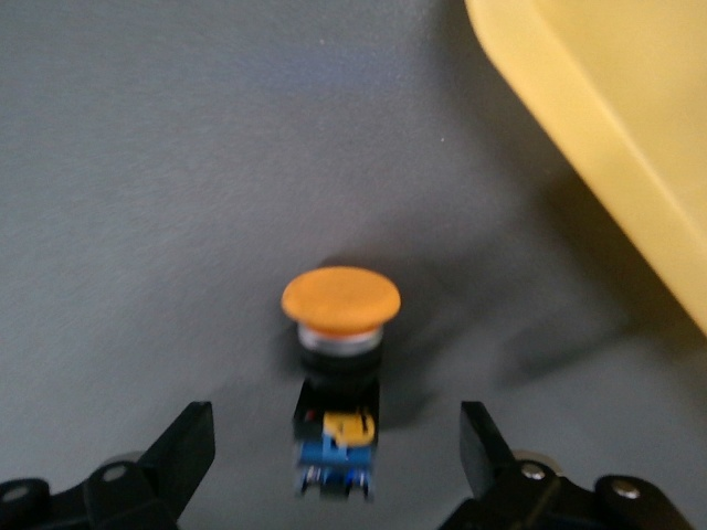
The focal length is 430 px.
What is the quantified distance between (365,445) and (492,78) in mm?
127

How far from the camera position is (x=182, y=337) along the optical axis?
0.171 metres

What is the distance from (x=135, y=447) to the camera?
0.624 feet

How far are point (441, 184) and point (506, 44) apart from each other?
1.96 inches

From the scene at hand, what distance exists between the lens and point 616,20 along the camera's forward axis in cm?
12.8

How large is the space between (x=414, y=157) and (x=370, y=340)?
63 mm

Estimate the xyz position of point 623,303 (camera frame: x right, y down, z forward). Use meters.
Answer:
(0.100, 0.014, 0.158)

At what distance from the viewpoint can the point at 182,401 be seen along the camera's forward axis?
18.1 cm

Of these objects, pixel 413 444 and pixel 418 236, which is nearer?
pixel 418 236

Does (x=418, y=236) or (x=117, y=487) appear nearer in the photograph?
(x=117, y=487)

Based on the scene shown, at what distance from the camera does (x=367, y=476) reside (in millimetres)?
149

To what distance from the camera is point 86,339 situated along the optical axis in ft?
0.568

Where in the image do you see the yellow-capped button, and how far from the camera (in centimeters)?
[336, 374], 13.9 centimeters

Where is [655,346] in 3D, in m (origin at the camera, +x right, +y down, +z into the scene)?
(0.115, 0.031, 0.163)

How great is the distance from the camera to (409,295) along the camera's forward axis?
16.1 centimetres

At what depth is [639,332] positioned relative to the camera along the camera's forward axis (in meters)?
0.162

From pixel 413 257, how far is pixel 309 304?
4.4 cm

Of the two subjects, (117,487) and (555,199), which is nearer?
(117,487)
